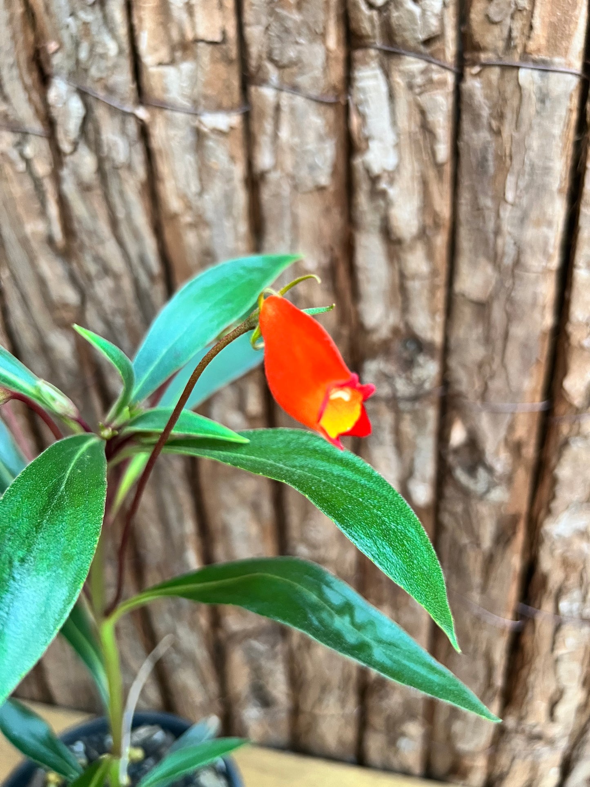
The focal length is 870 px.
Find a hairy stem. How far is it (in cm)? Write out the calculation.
Location: (163, 442)
Edge pixels: (106, 612), (250, 315)
Apparent size = √((250 − 106)² + (612 − 315)²) = 330 px
Physical size ≈ 6.7 cm
Distance from the camera = focal length × physical size ÷ apparent size = 870 × 6.7 ÷ 330 = 17.7 cm
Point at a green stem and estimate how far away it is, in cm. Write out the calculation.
Location: (113, 683)
Edge pixels: (107, 620), (113, 785)
Apparent size = √((113 − 107)² + (785 − 620)²) = 165 px
Physical size ≈ 4.3 cm
Distance from the camera = focal length × physical size ÷ apparent size = 870 × 4.3 ÷ 165 = 22.7 cm
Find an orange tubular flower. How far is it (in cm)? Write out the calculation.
Location: (311, 374)
Edge pixels: (264, 302), (352, 435)
Apparent size = √((352 − 264)² + (435 − 302)²) = 159 px
Physical size ≈ 3.1 cm
Distance from the camera = focal length × physical size ÷ apparent size = 870 × 3.1 ÷ 159 = 17.0 cm
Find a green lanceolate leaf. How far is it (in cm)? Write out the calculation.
Location: (321, 617)
Edge pixels: (163, 582), (494, 718)
Apparent size = √((494 − 163)² + (718 − 582)²) = 358 px
Physical size ≈ 8.2 cm
Distance from the camera = focal length × physical size ÷ apparent size = 870 × 8.2 ÷ 358 = 19.9 cm
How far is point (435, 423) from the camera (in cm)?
26.4
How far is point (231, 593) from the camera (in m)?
0.208
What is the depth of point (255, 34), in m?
0.222
